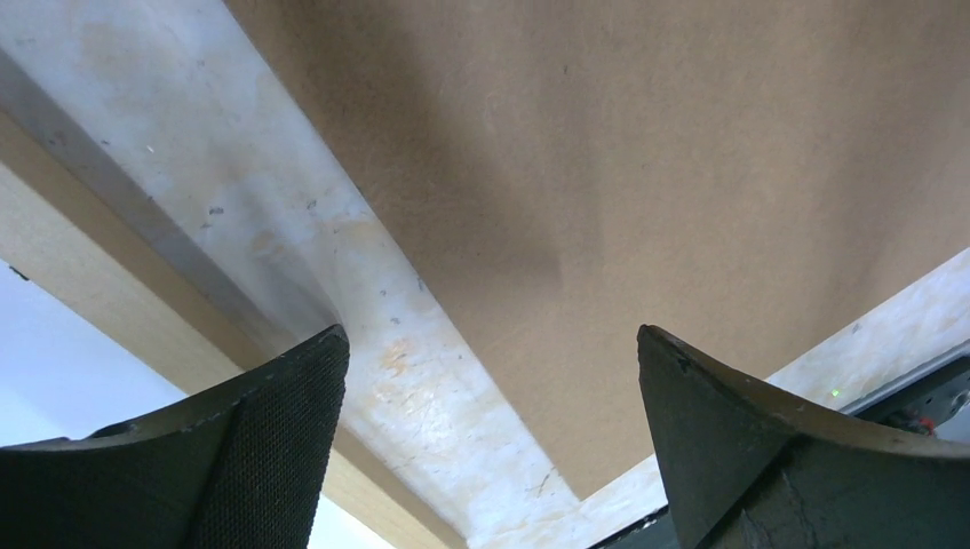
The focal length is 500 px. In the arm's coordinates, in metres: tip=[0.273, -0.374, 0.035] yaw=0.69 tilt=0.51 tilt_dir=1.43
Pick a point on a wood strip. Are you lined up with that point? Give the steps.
Wood strip: at (72, 246)
Where the gripper would land: (472, 307)
Error right in the picture ≈ -0.092 m
Error up in the picture ≈ 0.045 m
Picture right, in the arm's axes = (cos(yaw), sin(yaw)) = (cos(0.69), sin(0.69)) = (0.771, 0.637)
Picture up, in the arm's axes = (-sin(yaw), cos(yaw)) = (-0.637, 0.771)
Move = error right * picture right + error up * picture up = -0.092 * (0.771, 0.637) + 0.045 * (-0.637, 0.771) = (-0.100, -0.024) m
Goal = tip + move = (0.273, -0.374) + (-0.100, -0.024) = (0.173, -0.398) m
Length of the move = sqrt((-0.100)^2 + (-0.024)^2) = 0.103 m
Lined up (within 0.02 m)? 0.103 >= 0.02, so no
